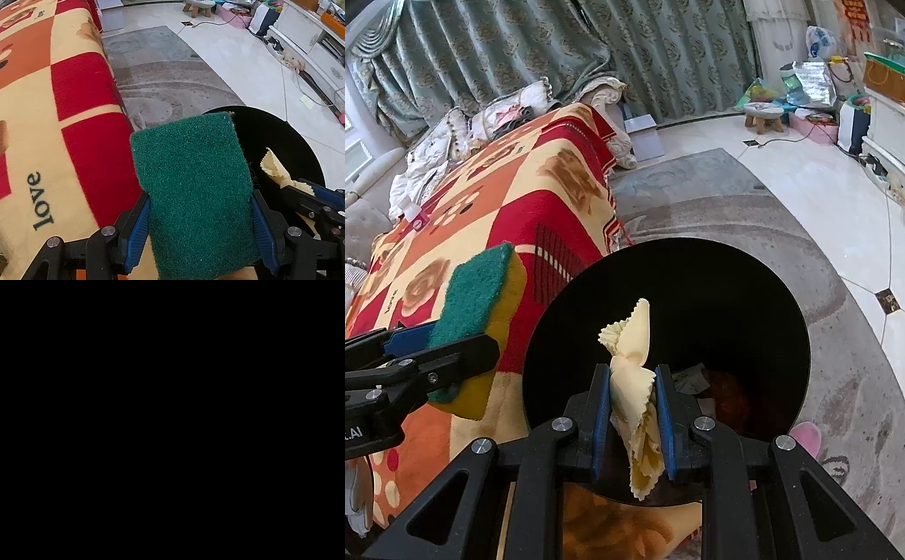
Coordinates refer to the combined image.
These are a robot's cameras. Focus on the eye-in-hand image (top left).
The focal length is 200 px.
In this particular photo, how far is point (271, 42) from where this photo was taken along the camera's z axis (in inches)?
52.24

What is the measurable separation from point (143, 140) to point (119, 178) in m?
0.070

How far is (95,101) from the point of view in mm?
213

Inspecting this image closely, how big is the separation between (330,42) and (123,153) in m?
1.540

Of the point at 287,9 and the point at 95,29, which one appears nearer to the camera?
the point at 95,29

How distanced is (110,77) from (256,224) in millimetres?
245

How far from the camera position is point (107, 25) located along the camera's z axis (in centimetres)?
117.5

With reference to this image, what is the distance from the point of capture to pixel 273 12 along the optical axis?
4.022 ft

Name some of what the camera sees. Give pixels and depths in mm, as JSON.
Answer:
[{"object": "scouring sponge", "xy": [194, 193], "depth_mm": 106}]

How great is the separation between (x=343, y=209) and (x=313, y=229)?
3.6cm

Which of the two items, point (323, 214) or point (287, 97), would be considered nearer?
point (323, 214)

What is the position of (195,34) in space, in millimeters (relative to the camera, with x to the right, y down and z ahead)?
(143, -775, 1285)

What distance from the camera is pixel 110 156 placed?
179 millimetres

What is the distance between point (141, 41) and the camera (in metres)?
1.154

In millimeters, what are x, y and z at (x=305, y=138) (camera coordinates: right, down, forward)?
(697, -14, 870)

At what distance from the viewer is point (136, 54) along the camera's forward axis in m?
1.062

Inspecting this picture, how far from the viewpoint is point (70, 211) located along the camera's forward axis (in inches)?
5.75

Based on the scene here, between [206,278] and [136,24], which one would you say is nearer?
[206,278]
